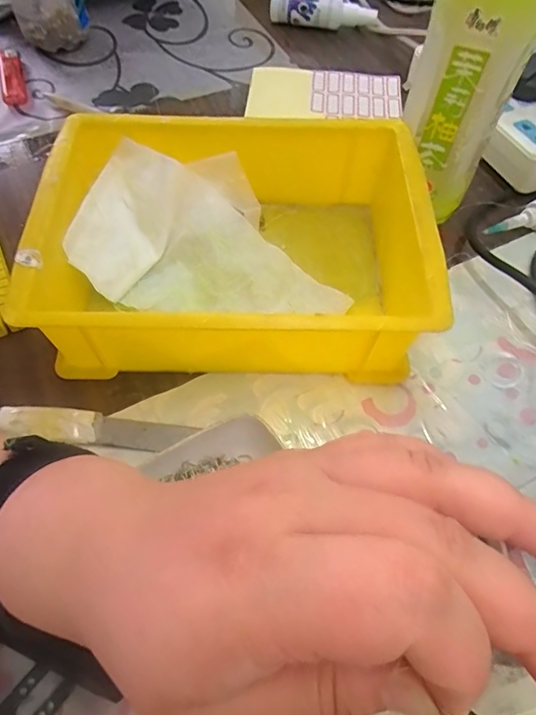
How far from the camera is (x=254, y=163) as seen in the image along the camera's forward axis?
36.1 cm

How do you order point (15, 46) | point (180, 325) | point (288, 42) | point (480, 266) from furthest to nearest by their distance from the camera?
point (288, 42), point (15, 46), point (480, 266), point (180, 325)

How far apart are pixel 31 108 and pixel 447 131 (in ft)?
1.219

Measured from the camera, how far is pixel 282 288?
1.120ft

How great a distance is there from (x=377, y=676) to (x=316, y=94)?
0.493 metres

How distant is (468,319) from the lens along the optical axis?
349mm

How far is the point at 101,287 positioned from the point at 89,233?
0.118 feet

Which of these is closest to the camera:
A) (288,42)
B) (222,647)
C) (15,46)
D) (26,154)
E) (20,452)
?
(222,647)

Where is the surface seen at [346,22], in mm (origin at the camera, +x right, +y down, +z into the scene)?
(85, -362, 525)

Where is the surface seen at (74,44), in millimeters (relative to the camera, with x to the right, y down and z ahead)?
(-199, -321, 493)

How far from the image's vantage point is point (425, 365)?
0.328 metres

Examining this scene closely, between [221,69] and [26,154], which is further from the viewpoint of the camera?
[221,69]

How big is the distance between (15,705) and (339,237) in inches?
13.63

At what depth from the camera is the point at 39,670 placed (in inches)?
9.24

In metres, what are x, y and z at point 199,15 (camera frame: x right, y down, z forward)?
(-0.078, -0.385, 0.544)

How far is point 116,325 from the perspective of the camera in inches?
9.98

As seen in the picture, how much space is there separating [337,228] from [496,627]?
31.5cm

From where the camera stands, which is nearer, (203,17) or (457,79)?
(457,79)

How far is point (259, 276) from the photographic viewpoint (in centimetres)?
34.0

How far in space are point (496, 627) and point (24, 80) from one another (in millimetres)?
559

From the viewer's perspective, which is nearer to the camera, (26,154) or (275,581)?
(275,581)

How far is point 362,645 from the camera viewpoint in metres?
0.094

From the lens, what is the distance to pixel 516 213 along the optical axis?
390 mm
